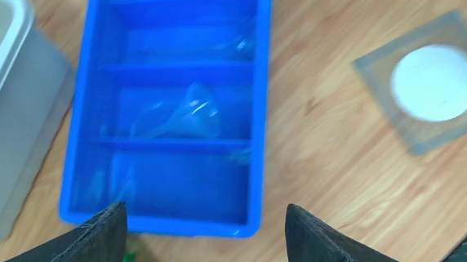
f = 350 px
- What forward distance along the gripper's axis separates the fingertips from the blue plastic box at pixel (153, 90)?
- About 269 millimetres
- which way to nudge the arm for the blue plastic box, left or right
- Left
